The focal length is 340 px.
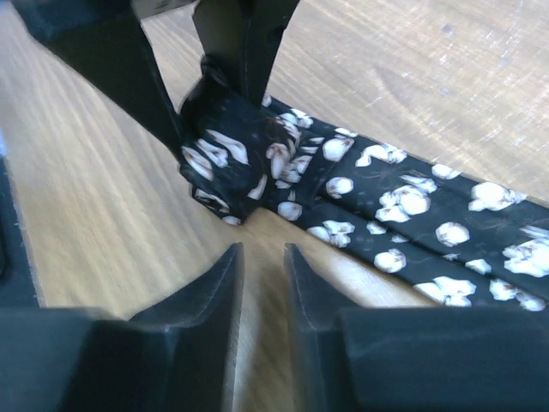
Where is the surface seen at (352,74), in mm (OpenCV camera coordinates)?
(50, -88, 222)

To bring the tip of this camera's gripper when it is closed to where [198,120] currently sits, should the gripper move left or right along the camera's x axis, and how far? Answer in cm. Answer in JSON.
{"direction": "left", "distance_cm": 2.6}

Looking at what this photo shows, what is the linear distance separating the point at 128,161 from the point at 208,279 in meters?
0.151

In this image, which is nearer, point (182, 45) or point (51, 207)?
point (51, 207)

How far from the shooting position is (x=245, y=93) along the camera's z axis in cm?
14.3

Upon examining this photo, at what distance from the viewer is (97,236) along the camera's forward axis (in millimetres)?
199

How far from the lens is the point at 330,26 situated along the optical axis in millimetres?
249

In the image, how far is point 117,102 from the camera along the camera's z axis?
11.0 cm

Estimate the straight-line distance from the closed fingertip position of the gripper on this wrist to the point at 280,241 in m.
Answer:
0.028

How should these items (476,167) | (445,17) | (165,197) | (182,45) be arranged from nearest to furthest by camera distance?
(476,167)
(165,197)
(445,17)
(182,45)

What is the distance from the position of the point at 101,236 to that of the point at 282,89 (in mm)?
147

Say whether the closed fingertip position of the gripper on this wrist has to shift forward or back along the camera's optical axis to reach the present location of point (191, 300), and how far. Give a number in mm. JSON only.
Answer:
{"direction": "back", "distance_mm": 63}

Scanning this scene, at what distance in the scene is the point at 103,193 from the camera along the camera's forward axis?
0.213 metres

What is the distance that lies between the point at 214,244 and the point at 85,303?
7.7 cm

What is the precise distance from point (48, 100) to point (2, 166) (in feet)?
0.213

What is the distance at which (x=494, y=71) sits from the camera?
20.2 cm

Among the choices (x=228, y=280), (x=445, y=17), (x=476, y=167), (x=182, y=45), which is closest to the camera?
(x=228, y=280)

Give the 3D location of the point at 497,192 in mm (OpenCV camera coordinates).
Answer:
(108, -7, 163)

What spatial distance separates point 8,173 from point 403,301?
0.273m

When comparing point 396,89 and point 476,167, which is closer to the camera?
point 476,167

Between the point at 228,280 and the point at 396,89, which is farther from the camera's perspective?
the point at 396,89

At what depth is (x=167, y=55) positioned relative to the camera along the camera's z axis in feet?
0.882

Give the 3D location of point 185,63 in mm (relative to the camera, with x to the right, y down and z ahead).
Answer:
(-71, -112, 260)

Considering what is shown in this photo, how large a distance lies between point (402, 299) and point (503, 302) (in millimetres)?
40

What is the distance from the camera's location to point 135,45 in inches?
3.52

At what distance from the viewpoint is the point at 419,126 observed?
193 mm

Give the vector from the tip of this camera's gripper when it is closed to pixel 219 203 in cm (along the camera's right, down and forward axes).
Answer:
(-2.1, -2.1, 0.7)
